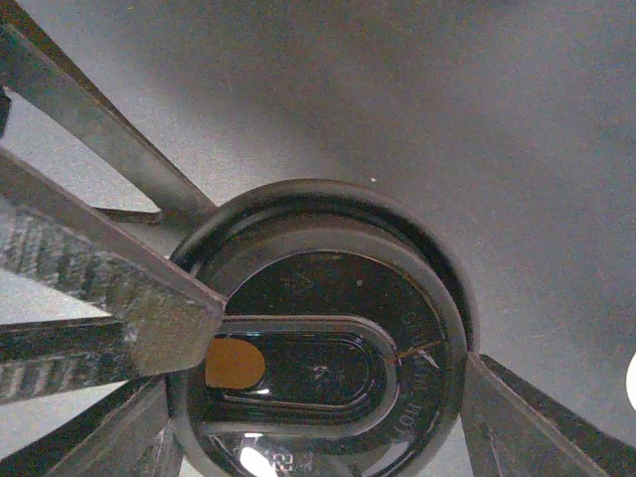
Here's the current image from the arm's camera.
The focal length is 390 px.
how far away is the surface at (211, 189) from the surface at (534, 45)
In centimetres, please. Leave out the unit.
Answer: 18.5
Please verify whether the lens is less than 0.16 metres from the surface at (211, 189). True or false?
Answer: false
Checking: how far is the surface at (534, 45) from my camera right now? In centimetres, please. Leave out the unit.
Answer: 19.9
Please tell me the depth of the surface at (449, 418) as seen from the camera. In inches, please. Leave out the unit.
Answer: 3.7
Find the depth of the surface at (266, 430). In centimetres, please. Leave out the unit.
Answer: 9.1
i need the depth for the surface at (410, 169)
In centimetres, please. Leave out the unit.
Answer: 20.7
